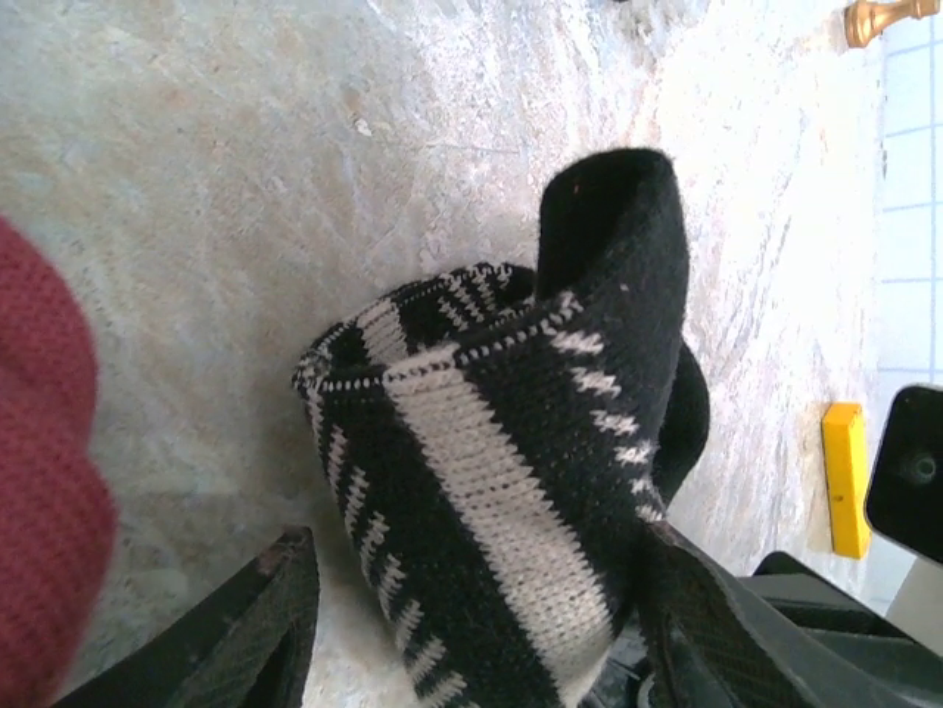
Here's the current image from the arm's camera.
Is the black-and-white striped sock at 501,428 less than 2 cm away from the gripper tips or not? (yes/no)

no

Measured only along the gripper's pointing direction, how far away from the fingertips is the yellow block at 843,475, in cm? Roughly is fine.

20

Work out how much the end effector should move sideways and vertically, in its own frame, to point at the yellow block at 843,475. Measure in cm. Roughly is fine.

right: 22 / down: 14

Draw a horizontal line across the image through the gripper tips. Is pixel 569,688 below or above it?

below

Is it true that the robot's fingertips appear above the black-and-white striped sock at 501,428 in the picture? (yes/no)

no

